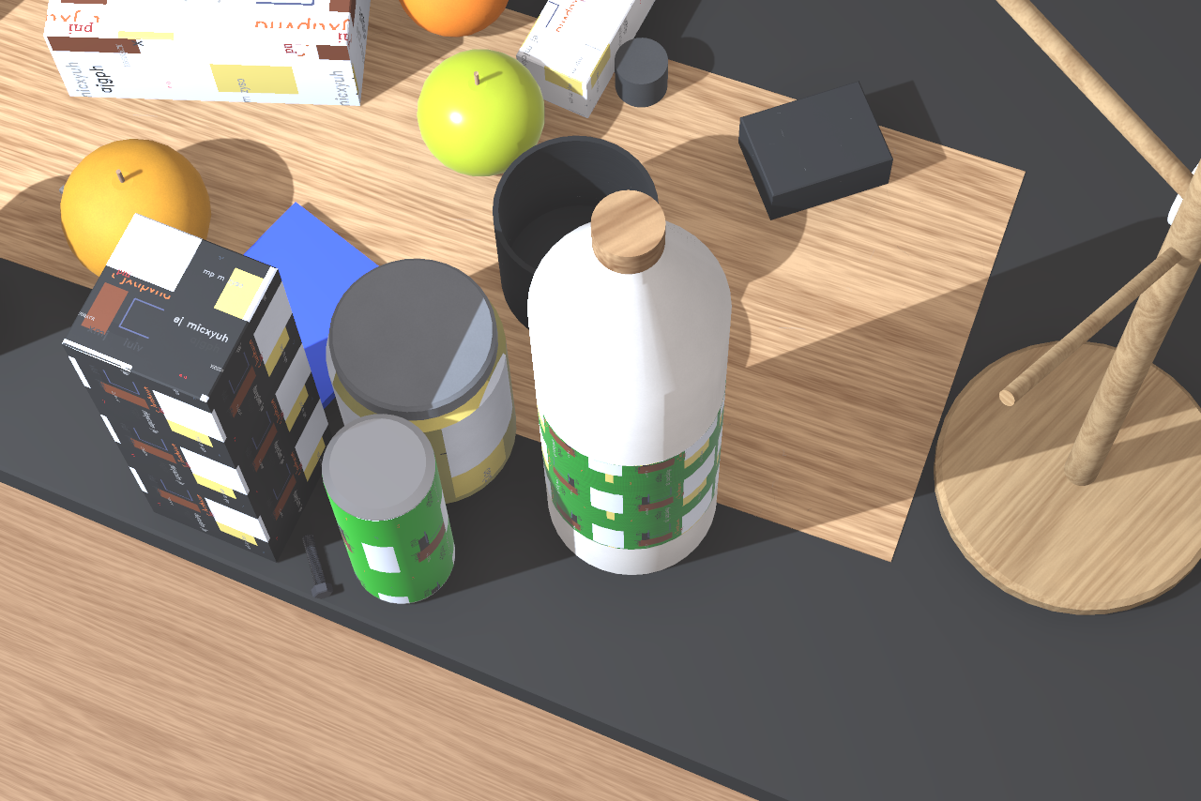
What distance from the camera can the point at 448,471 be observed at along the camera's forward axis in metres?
1.205

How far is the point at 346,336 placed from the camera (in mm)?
1151

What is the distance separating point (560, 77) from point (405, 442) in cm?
27.9

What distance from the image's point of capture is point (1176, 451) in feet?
4.075

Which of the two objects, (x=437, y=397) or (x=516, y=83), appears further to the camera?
(x=516, y=83)

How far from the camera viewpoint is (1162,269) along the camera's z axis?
0.982 metres

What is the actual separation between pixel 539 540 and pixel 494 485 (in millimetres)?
39

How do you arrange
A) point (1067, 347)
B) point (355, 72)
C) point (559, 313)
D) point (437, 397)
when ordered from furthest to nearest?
point (355, 72)
point (437, 397)
point (559, 313)
point (1067, 347)

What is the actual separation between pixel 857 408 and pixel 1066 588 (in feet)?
0.476

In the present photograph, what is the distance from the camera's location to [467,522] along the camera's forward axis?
4.097ft

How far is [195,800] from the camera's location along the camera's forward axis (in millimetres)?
2009

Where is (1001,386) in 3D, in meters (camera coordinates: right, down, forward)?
(0.209, -0.007, 1.258)

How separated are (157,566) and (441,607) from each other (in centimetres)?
91.0

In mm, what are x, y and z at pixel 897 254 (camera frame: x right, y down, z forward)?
(160, -79, 1303)

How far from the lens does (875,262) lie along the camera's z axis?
4.270ft

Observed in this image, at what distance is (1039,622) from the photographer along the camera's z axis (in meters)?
1.223

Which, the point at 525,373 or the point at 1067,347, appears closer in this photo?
the point at 1067,347
